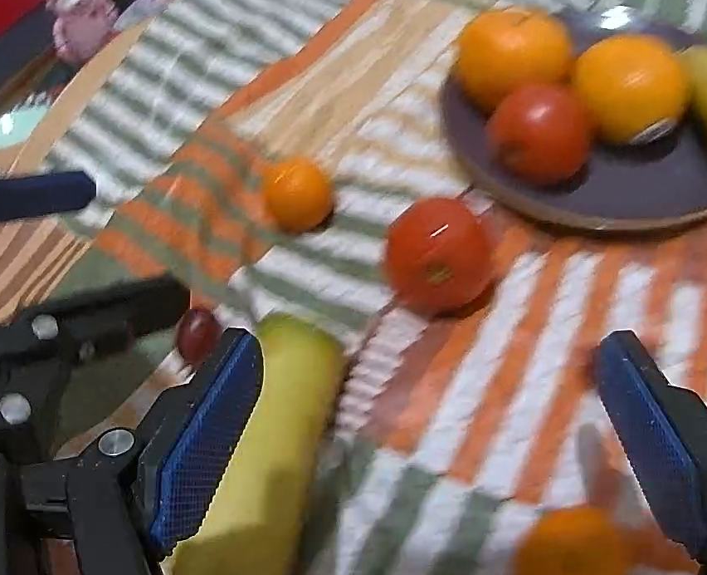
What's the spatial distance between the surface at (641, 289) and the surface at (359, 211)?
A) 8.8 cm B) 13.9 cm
B

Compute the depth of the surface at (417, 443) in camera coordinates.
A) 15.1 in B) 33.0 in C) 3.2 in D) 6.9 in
D

